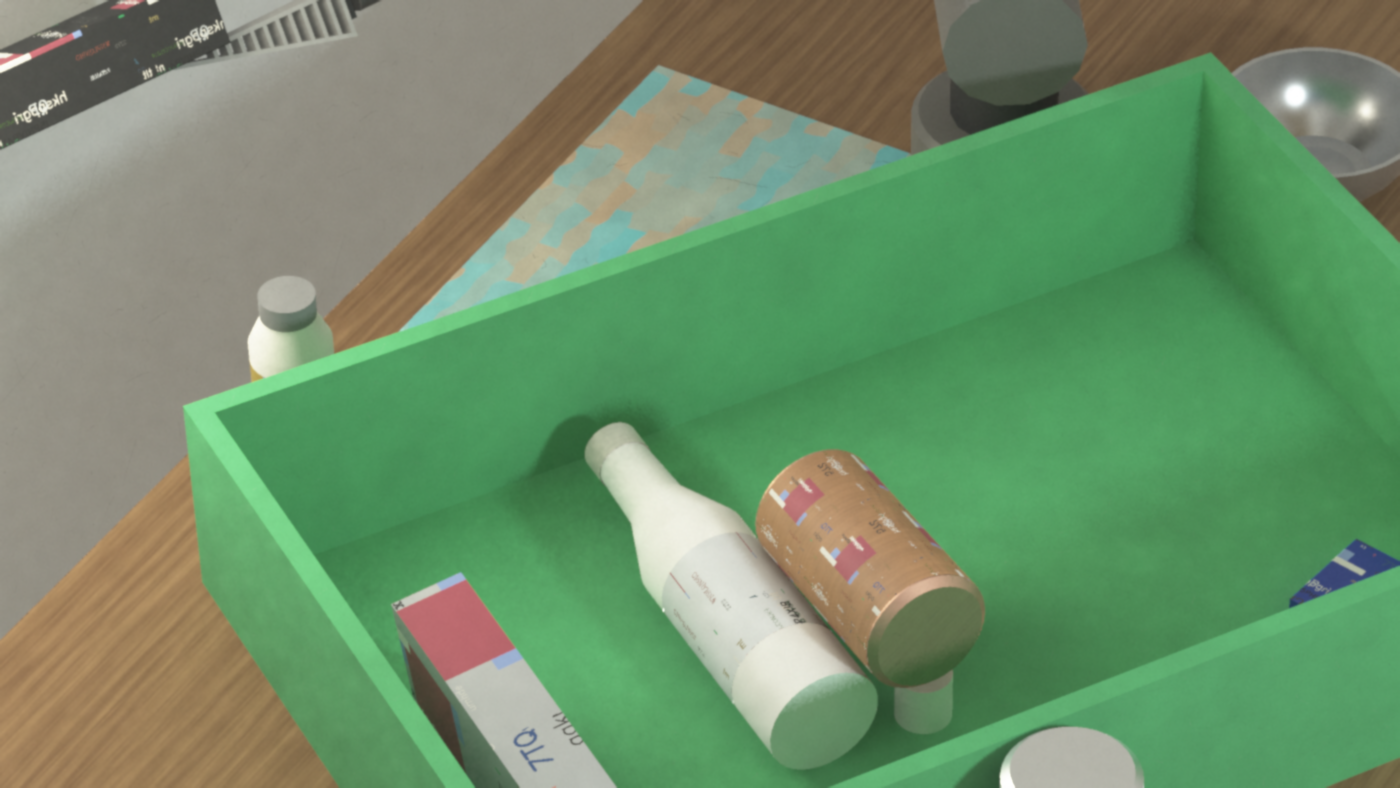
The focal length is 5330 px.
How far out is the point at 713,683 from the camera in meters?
2.671

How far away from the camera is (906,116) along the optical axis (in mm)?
3020

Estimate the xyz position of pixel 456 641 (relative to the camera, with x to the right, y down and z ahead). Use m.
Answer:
(-0.117, 0.119, 2.564)

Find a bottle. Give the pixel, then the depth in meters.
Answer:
[737,609], 2.628 meters

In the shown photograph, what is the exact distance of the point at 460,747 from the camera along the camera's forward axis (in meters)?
2.578

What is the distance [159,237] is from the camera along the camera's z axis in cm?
314.2

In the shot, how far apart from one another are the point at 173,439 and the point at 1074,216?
0.649 m

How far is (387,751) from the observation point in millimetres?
2524

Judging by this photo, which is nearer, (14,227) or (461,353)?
(461,353)

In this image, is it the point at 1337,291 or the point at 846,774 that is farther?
the point at 1337,291

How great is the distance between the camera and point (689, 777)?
262.1 cm

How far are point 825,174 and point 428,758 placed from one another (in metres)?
0.619

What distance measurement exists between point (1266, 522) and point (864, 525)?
25.9 cm

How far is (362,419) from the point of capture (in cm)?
270.7

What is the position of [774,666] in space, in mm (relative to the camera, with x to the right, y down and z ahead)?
(36, 133, 2599)

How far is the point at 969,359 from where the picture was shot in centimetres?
285.5

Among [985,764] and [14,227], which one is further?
[14,227]

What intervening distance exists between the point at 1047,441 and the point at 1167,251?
172 millimetres
